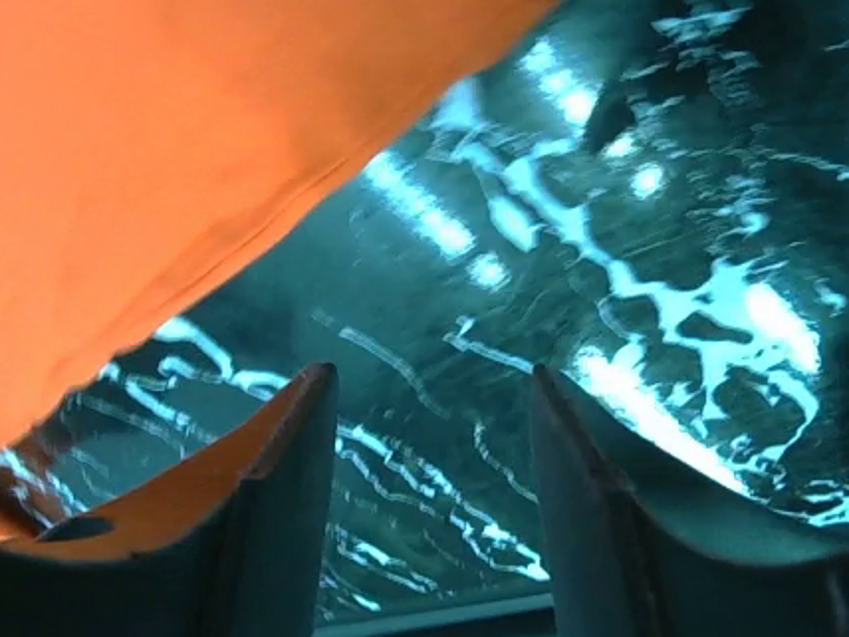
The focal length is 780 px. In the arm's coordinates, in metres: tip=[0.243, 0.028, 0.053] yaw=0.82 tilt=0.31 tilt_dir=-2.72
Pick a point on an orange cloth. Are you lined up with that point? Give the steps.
Orange cloth: at (108, 34)
Where the gripper would land: (488, 232)
Error right in the image ~ -0.085 m
Error up in the image ~ 0.041 m
Image right, in the arm's axes = (cos(yaw), sin(yaw)) = (cos(0.82), sin(0.82)) = (0.682, 0.731)
Image up, in the arm's axes = (-sin(yaw), cos(yaw)) = (-0.731, 0.682)
Move = error right * image right + error up * image up = -0.085 * (0.682, 0.731) + 0.041 * (-0.731, 0.682) = (-0.088, -0.034) m
Target = tip + move = (0.243, 0.028) + (-0.088, -0.034) = (0.155, -0.006) m
Length of the move = sqrt((-0.088)**2 + (-0.034)**2) = 0.094 m
Lined up (within 0.02 m)? 0.094 >= 0.02, so no
